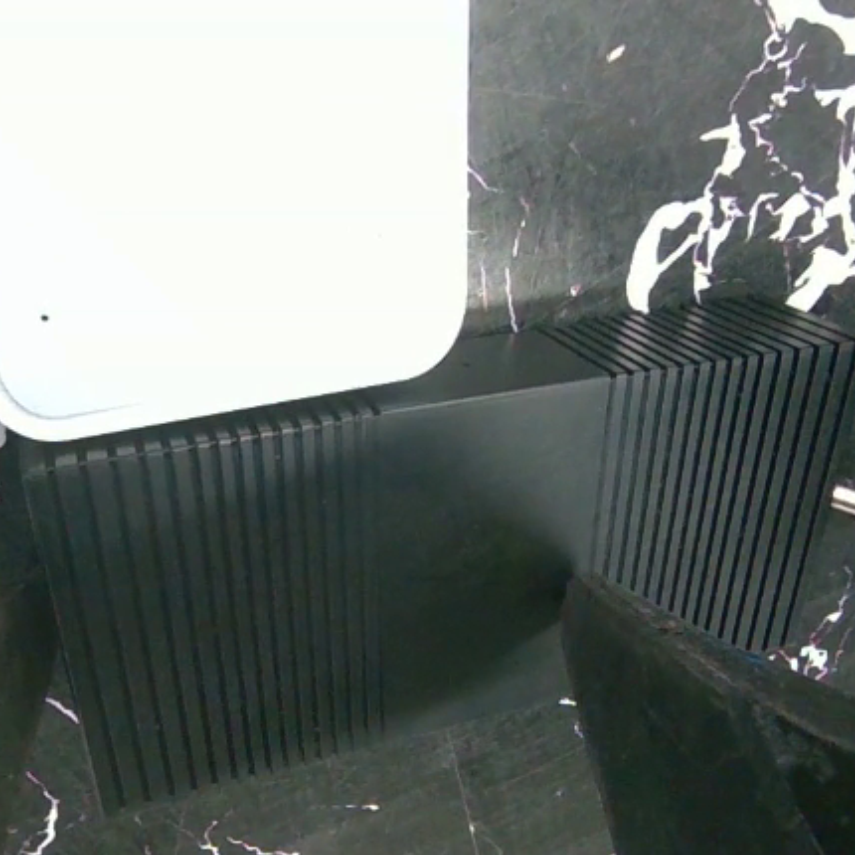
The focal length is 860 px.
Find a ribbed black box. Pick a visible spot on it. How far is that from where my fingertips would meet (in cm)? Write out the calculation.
Where the fingertips would meet: pixel (306, 588), depth ≈ 14.9 cm
Ribbed black box: pixel (315, 555), depth ≈ 13.3 cm
Ahead = object depth - fingertip depth = 13.3 - 14.9 = -1.6 cm
Right of the fingertips ≈ 0.2 cm
Down from the fingertips ≈ -0.7 cm
Straight-line distance = sqrt(ahead^2 + right^2 + down^2) = sqrt((-1.6)^2 + 0.2^2 + (-0.7)^2) = 1.8 cm
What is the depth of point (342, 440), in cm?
12.6
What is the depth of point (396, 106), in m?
0.110
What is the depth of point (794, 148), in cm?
15.5
